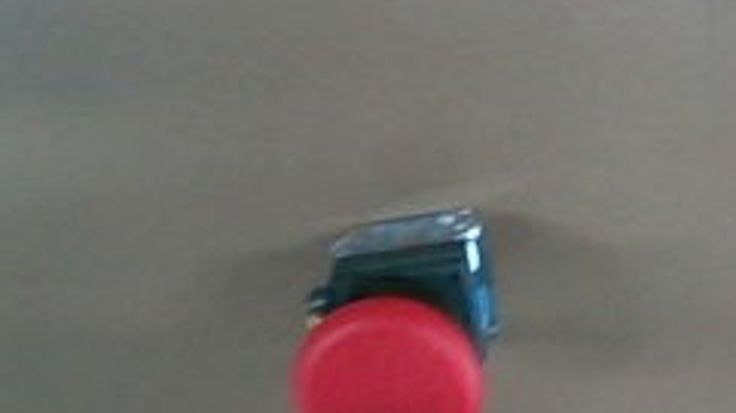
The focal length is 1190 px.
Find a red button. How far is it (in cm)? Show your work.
Location: (386, 371)
Edge pixels: (294, 385), (484, 385)
Apparent size = 484 − 294 = 190 px
True size ≈ 3.8 cm
Depth = focal length × true size / apparent size = 1190 × 3.8 / 190 = 23.8 cm
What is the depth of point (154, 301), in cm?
31.0
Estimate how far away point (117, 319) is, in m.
0.31
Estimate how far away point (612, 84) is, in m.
0.30
